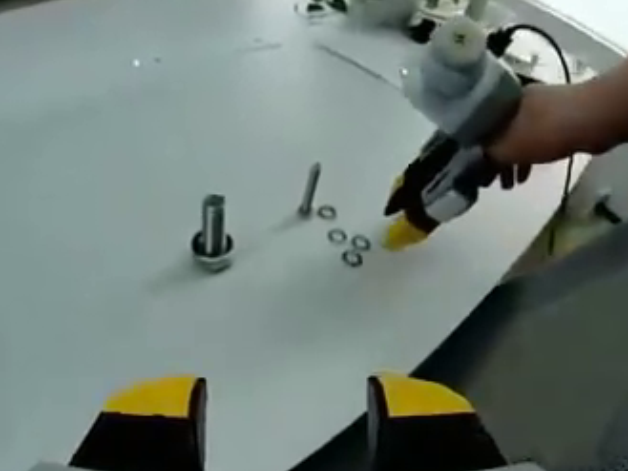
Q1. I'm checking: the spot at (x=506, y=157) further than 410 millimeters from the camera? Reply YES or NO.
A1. NO.

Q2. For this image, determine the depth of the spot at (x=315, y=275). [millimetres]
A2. About 351 millimeters.

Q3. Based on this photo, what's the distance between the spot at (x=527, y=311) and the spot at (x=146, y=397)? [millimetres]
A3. About 356 millimeters.

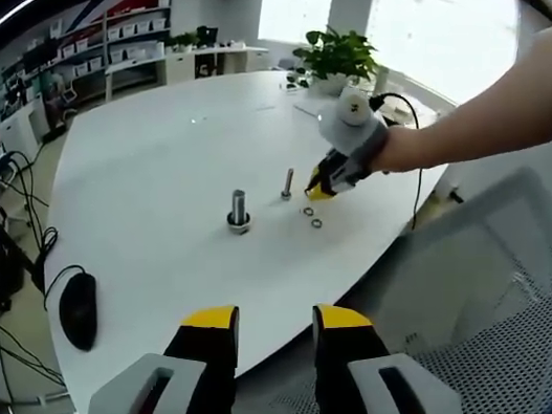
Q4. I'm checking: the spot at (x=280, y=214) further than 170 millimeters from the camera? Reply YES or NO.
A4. YES.

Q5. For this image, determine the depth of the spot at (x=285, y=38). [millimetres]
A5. About 3010 millimeters.

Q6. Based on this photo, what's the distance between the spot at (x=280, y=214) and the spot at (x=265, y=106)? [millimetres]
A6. About 524 millimeters.

